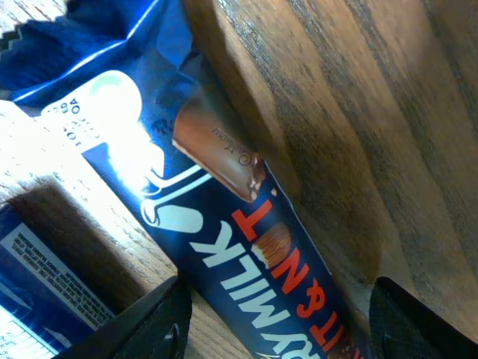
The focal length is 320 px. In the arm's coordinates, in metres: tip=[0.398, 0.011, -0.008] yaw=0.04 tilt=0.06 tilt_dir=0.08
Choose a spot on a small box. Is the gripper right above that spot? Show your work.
Small box: at (30, 310)
Spot straight below the gripper: (273, 294)
Offset right in the image ≈ -0.056 m
Offset up in the image ≈ 0.013 m (measured in the arm's xy plane; from this camera angle, the point appears below the landing spot)
Image right, in the arm's axes = (cos(yaw), sin(yaw)) = (cos(0.04), sin(0.04)) = (0.999, 0.040)
Image up, in the arm's axes = (-sin(yaw), cos(yaw)) = (-0.040, 0.999)
Move = offset right × image right + offset up × image up = -0.056 × (0.999, 0.040) + 0.013 × (-0.040, 0.999) = (-0.056, 0.011) m
Goal = tip + move = (0.398, 0.011) + (-0.056, 0.011) = (0.342, 0.022) m
Distance to move = √((-0.056)² + 0.011²) = 0.057 m
Lined up (within 0.02 m)? 0.057 ≥ 0.02, so no
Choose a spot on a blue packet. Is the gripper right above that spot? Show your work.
Blue packet: at (103, 70)
Spot straight below the gripper: (273, 294)
Offset right in the image ≈ -0.030 m
Offset up in the image ≈ 0.064 m
Image right, in the arm's axes = (cos(yaw), sin(yaw)) = (cos(0.04), sin(0.04)) = (0.999, 0.040)
Image up, in the arm's axes = (-sin(yaw), cos(yaw)) = (-0.040, 0.999)
Move = offset right × image right + offset up × image up = -0.030 × (0.999, 0.040) + 0.064 × (-0.040, 0.999) = (-0.033, 0.063) m
Goal = tip + move = (0.398, 0.011) + (-0.033, 0.063) = (0.365, 0.074) m
Distance to move = √((-0.033)² + 0.063²) = 0.071 m
Lined up (within 0.02 m)? 0.071 ≥ 0.02, so no
